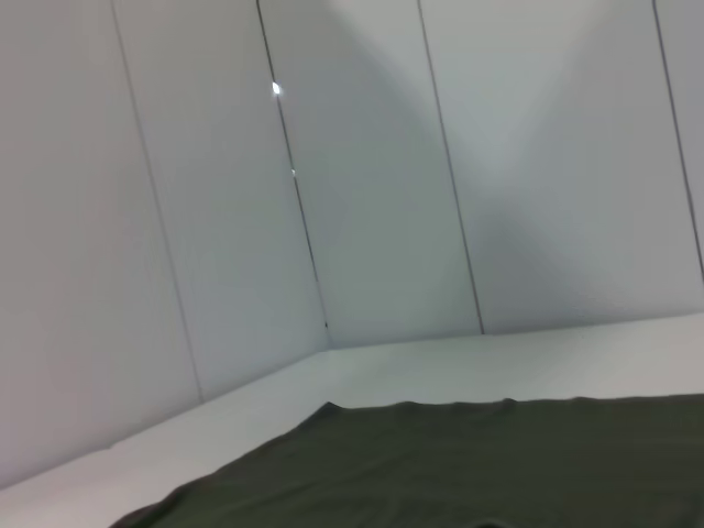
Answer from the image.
| the surface at column 454, row 362 depth from viewpoint | 43.4 in. |
| depth to the surface at column 186, row 304 | 47.3 in. |
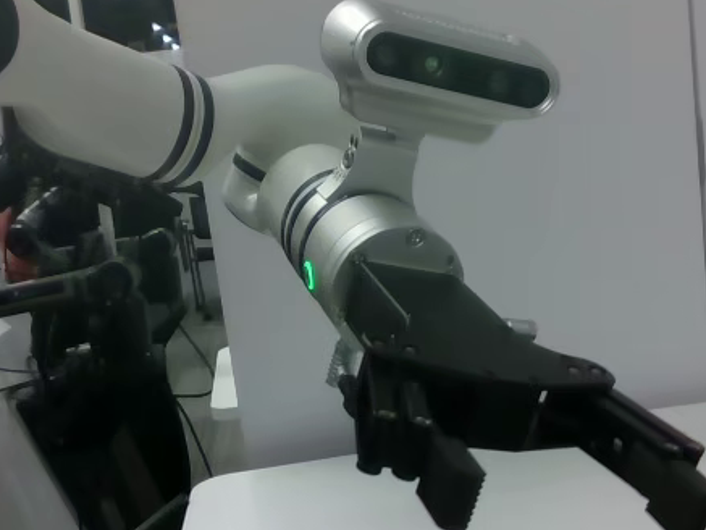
| the surface at column 133, row 522 depth from viewpoint | 67.9 in. |
| depth to the surface at column 653, row 302 | 32.0 in. |
